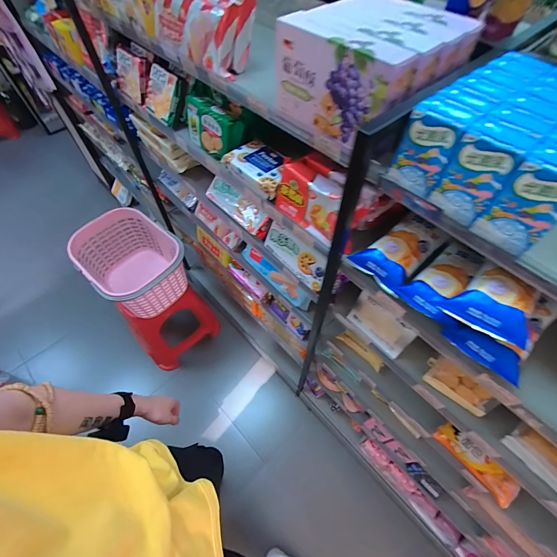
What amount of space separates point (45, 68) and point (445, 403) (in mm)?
1878

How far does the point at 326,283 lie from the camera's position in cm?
67.4

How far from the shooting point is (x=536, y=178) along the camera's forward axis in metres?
0.31

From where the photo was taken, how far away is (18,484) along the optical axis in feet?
0.90

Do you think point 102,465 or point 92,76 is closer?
point 102,465

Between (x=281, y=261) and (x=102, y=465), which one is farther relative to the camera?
(x=281, y=261)

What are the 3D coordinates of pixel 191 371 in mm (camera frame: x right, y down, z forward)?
(-482, 512, 1675)

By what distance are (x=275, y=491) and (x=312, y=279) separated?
1.23m

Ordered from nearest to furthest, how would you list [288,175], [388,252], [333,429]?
[388,252] → [288,175] → [333,429]

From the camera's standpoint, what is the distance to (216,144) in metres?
0.71

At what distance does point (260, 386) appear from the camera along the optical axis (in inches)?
60.23

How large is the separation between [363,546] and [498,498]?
1.00 meters

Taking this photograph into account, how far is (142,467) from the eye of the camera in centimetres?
38.3

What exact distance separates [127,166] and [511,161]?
1.52 meters

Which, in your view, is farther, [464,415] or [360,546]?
[360,546]

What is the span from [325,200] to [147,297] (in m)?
0.81

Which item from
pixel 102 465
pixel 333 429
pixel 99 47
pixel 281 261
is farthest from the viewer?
pixel 333 429

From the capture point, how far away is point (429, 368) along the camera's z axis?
64.2cm

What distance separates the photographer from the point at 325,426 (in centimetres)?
145.6

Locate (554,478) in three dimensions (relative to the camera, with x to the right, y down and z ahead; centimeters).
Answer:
(47.2, 34.3, 52.0)

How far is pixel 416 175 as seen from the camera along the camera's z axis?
1.333 ft

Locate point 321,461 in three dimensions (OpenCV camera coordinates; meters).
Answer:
(0.209, 0.884, 1.467)

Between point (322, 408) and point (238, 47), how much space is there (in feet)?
4.41
